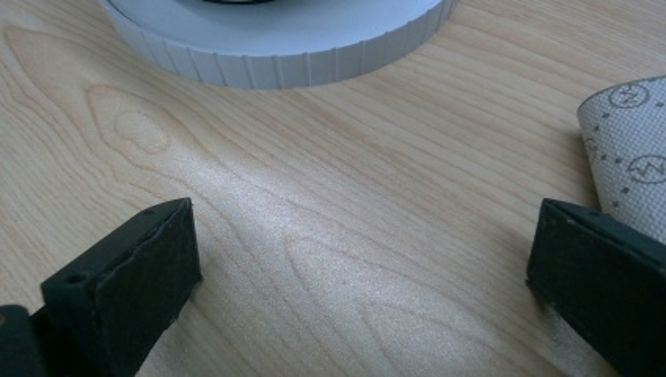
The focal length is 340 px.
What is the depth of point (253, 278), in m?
0.095
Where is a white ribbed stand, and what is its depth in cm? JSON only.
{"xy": [280, 43], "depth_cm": 11.8}
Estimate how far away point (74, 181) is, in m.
0.109
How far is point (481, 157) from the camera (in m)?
0.112
